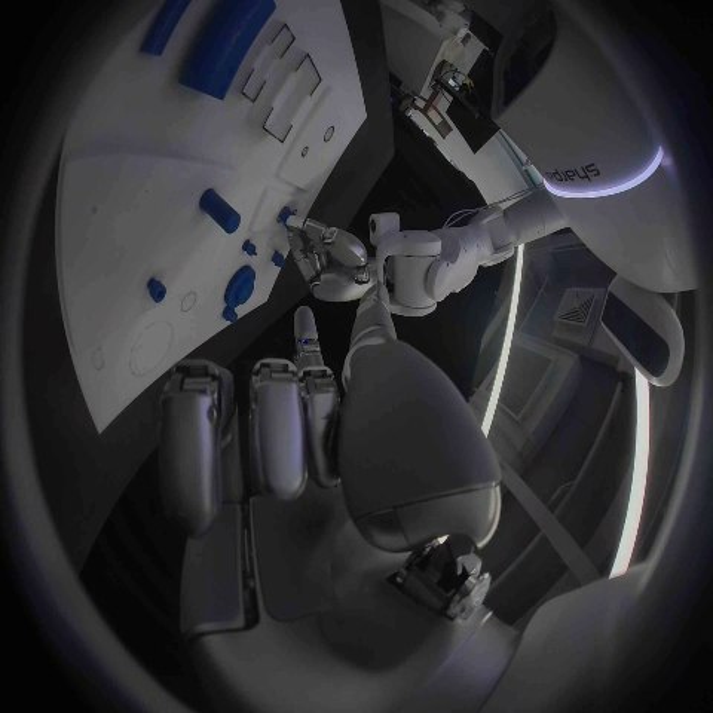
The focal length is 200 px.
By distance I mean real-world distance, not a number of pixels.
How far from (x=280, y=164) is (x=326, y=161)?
0.362 feet

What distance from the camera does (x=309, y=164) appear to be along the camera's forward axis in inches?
9.04

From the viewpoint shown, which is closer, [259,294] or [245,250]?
[245,250]

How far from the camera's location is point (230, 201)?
0.15m

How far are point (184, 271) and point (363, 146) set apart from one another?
1.342 feet

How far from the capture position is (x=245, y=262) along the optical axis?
0.26 metres

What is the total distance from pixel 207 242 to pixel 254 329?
348 mm

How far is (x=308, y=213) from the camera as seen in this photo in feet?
1.17

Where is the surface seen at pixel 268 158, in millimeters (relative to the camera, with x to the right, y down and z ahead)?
(-90, -171, 164)

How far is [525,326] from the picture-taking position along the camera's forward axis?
78.89 inches

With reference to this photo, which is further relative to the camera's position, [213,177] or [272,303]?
[272,303]

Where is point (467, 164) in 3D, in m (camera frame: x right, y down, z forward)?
(1.723, -2.283, 2.144)

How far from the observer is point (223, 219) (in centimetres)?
12.2

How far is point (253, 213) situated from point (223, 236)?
5.1 cm

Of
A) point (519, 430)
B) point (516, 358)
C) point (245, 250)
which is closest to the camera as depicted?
point (245, 250)

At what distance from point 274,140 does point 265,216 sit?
0.09 metres

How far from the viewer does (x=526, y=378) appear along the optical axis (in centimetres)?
175.7

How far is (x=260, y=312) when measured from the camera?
1.509 ft

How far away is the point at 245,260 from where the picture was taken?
26.0 centimetres

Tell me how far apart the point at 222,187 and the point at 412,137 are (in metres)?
1.92

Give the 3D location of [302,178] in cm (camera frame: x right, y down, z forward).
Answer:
(-7.1, -20.5, 24.1)

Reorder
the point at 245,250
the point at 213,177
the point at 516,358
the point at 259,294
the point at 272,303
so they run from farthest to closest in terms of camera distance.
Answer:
the point at 516,358, the point at 272,303, the point at 259,294, the point at 245,250, the point at 213,177

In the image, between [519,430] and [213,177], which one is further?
[519,430]
